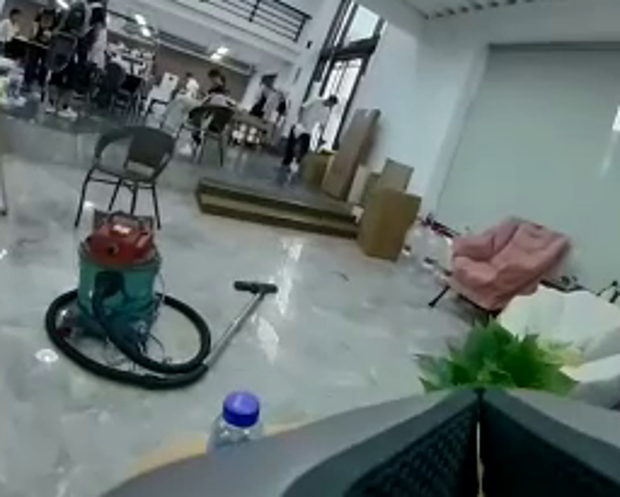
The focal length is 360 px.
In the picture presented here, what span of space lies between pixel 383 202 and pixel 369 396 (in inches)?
91.26

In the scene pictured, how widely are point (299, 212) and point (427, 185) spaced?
4.478ft

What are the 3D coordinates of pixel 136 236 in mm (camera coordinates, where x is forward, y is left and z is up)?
(1486, 663, 38)

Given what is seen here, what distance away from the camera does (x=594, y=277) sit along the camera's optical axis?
81.97 inches

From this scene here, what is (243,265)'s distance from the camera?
103.72 inches

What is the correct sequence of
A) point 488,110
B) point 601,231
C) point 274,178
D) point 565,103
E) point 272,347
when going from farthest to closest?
point 274,178, point 488,110, point 565,103, point 601,231, point 272,347

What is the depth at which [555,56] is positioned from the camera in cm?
250.6

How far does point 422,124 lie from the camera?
12.624 ft

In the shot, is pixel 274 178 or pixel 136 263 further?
pixel 274 178

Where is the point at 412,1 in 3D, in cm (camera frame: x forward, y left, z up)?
(359.5, -95.9, 283.1)

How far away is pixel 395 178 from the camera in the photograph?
4.078 m

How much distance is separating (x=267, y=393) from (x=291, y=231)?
7.701 feet

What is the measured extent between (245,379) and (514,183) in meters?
2.638

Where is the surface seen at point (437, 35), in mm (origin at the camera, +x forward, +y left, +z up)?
(3795, -1334, 2561)

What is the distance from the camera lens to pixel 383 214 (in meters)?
3.575

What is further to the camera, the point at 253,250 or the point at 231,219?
the point at 231,219

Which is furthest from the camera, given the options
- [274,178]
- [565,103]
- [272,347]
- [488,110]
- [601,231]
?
[274,178]

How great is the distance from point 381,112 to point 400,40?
1085mm

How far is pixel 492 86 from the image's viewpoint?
3184 mm

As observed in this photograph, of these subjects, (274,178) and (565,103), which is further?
(274,178)

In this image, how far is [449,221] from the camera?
3.525m

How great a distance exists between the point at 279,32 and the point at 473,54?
443.5 centimetres

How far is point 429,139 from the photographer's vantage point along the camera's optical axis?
370.4cm
